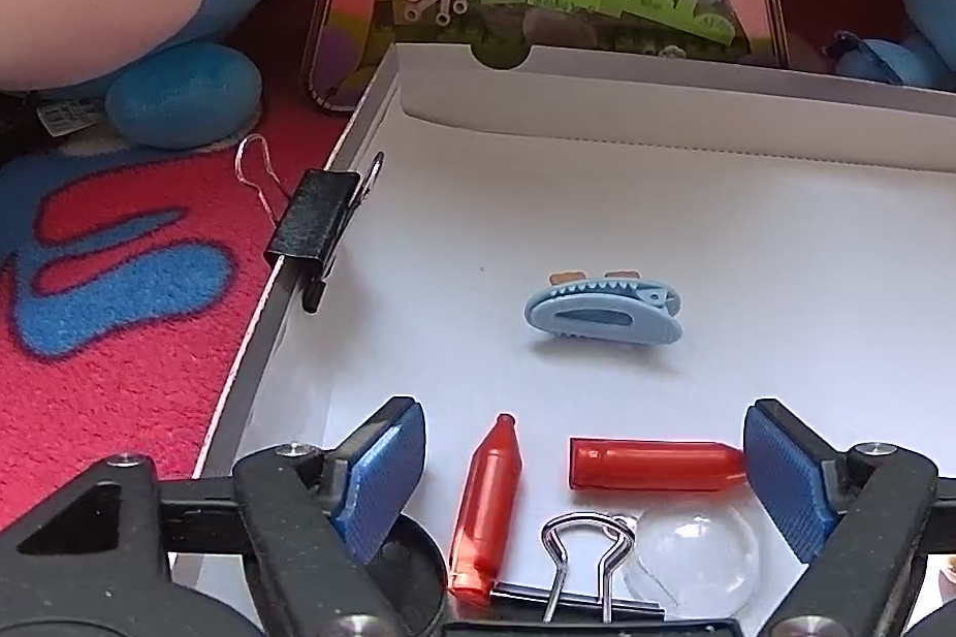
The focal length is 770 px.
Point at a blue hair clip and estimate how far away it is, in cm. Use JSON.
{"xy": [625, 308], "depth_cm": 19.4}
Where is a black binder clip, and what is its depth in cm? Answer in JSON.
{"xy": [315, 215], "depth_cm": 18.2}
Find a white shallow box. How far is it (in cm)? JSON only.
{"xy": [941, 276], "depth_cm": 23.2}
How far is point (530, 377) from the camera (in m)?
0.192
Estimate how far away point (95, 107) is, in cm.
25.9
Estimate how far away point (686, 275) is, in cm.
22.5
